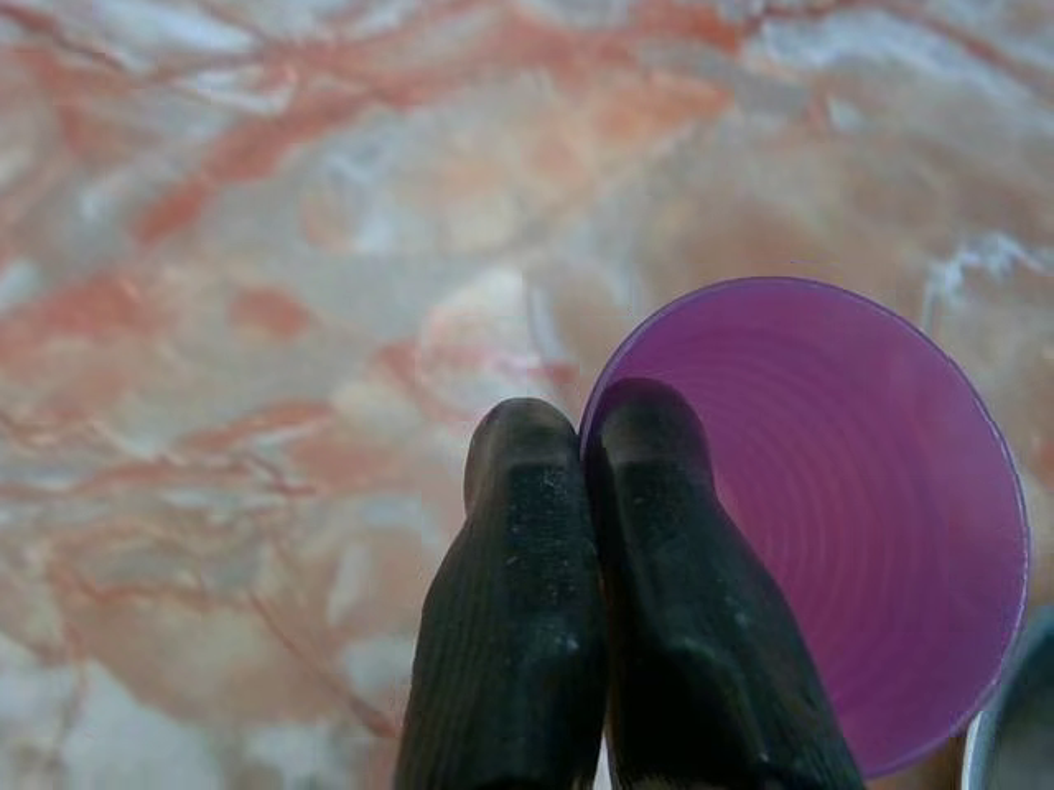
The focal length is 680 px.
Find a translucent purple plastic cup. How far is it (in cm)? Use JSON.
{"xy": [868, 486], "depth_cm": 12.7}
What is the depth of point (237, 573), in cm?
18.1
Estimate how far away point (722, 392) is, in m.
0.132
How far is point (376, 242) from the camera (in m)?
0.243
